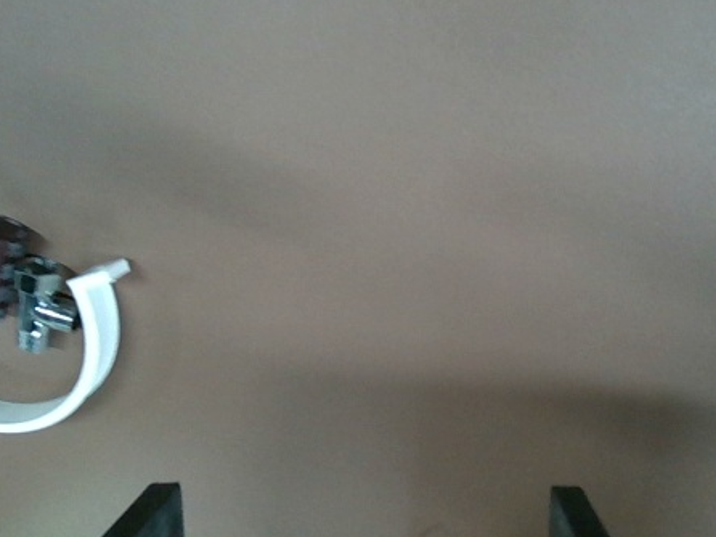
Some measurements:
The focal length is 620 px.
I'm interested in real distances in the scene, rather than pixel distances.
- What's the as-the-crow-flies distance from the spot at (509, 417) to the spot at (227, 2)?
- Close to 29.1 cm.
- What's the as-the-crow-flies distance from the spot at (100, 288) to the spot at (366, 383)?
- Close to 17.2 cm.
- What's the as-the-crow-flies distance from the spot at (496, 380) to the spot at (36, 269)?
- Close to 28.8 cm.
- What depth does the camera see the spot at (227, 2) at?
- Roughly 33.1 cm.
- What's the distance from my viewpoint to the spot at (100, 288)?
- 38.5 cm from the camera.
- Give the depth of the spot at (36, 269) relative to the camera.
- I'd say 38.8 cm.
- Of the spot at (342, 24) and the spot at (509, 417), which sits deeper in the scene?
- The spot at (509, 417), I'd say.
- Is the spot at (496, 380) less than 20 cm out from the lens? Write 1 for yes and 0 for no.
- 0
